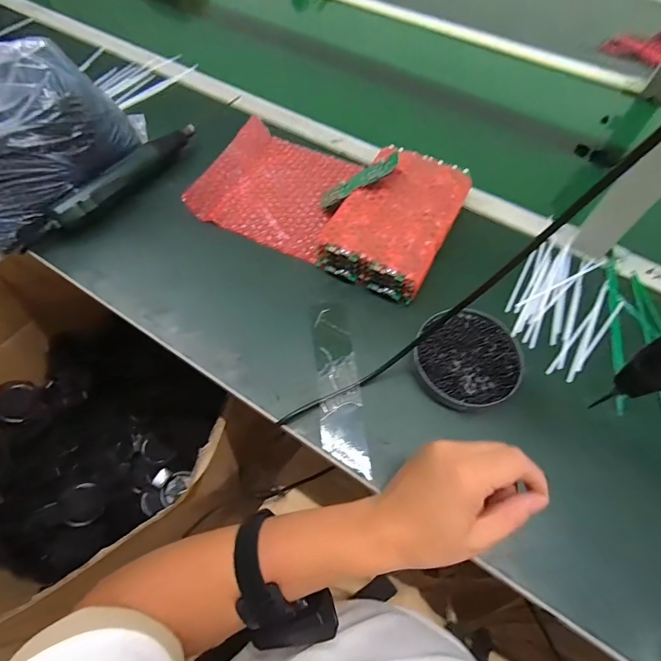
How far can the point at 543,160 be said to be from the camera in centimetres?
64.4

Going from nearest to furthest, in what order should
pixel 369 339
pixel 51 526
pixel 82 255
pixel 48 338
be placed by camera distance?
pixel 369 339 < pixel 82 255 < pixel 51 526 < pixel 48 338

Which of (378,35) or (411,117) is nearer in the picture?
(411,117)

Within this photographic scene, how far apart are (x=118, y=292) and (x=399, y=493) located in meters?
0.40

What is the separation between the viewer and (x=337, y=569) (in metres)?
0.29

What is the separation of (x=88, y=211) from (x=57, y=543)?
0.68 metres

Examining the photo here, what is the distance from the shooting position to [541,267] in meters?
0.49

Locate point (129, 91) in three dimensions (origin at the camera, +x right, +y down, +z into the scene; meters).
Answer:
(-0.359, -0.426, 0.678)

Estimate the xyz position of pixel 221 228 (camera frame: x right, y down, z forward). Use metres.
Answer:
(-0.149, -0.140, 0.518)

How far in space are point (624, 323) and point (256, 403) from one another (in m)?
0.44

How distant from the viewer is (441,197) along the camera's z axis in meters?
0.49

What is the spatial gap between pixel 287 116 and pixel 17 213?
419 millimetres

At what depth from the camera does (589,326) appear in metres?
0.45

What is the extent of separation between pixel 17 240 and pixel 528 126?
786 millimetres

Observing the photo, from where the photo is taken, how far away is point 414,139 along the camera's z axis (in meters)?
0.70

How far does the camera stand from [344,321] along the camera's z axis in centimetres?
45.6

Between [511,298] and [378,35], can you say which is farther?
[378,35]

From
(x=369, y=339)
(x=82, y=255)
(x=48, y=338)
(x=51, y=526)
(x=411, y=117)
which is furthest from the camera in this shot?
(x=48, y=338)

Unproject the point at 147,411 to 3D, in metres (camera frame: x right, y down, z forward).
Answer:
(-0.448, 0.197, 0.929)

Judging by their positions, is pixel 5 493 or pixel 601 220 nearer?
pixel 601 220

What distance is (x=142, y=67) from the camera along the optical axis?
0.71 meters

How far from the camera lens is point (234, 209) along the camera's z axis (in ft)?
1.75

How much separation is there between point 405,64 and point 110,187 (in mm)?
702
